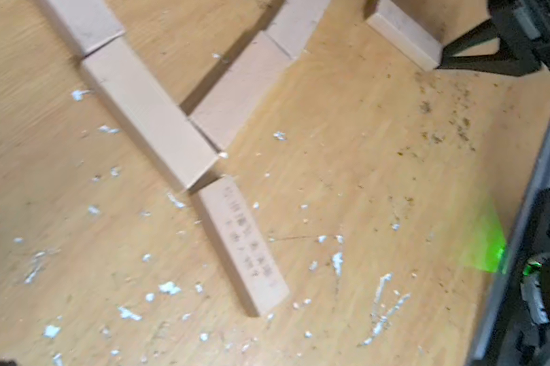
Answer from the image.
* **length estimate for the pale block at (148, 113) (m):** 0.090
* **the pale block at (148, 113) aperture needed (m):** 0.031
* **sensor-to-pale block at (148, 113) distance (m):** 0.263
